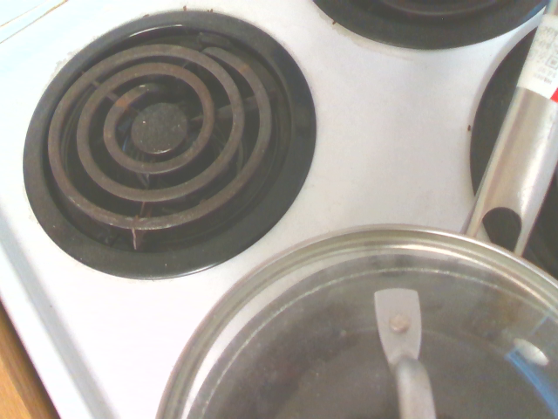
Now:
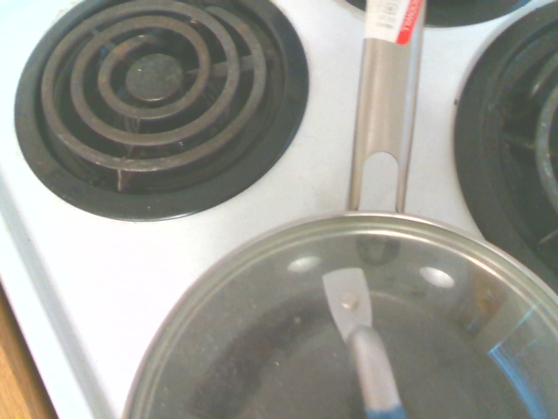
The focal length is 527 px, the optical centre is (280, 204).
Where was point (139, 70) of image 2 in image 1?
[144, 122]
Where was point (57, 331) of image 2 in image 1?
[86, 400]
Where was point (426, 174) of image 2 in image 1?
[444, 207]
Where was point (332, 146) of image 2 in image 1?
[345, 184]
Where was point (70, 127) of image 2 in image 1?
[80, 187]
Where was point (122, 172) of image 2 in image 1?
[136, 231]
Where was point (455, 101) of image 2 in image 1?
[469, 127]
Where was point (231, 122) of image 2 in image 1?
[240, 169]
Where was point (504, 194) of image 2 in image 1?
hidden
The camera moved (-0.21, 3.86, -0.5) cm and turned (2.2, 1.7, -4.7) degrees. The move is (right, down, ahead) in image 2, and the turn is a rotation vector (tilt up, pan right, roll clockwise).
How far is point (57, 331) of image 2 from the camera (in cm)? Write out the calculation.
In image 1: (86, 400)
Lens distortion: small
Corrected for the turn = (86, 400) rotated by (-2.2, -1.7, 4.7) degrees = (48, 408)
Disparity in y = 408 - 331 = 77 px
Pixels from centre = 408 - 204 = 204 px
Depth = (focal length * move down - pixels from centre * move ahead) / disparity = (527 * 3.86 - 204 * (-0.5)) / 77 = (2034.22 - (-102)) / 77 = 2136.22 / 77 = 27.7 cm
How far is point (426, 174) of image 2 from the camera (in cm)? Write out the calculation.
In image 1: (444, 207)
Lens distortion: small
Corrected for the turn = (444, 207) rotated by (-2.2, -1.7, 4.7) degrees = (426, 240)
Disparity in y = 240 - 174 = 66 px
Pixels from centre = 240 - 204 = 36 px
Depth = (focal length * move down - pixels from centre * move ahead) / disparity = (527 * 3.86 - 36 * (-0.5)) / 66 = (2034.22 - (-18)) / 66 = 2052.22 / 66 = 31.1 cm
